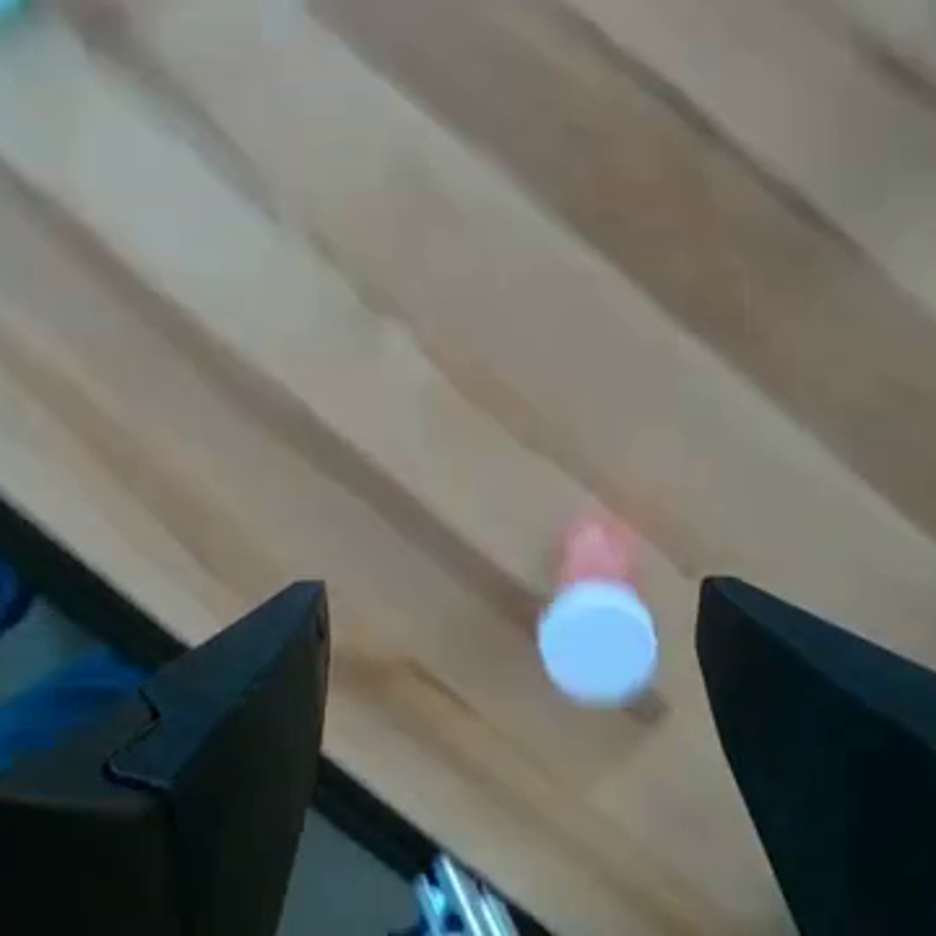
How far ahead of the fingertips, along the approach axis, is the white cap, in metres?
0.083
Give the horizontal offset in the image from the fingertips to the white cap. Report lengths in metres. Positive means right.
+0.026
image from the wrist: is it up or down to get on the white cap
down
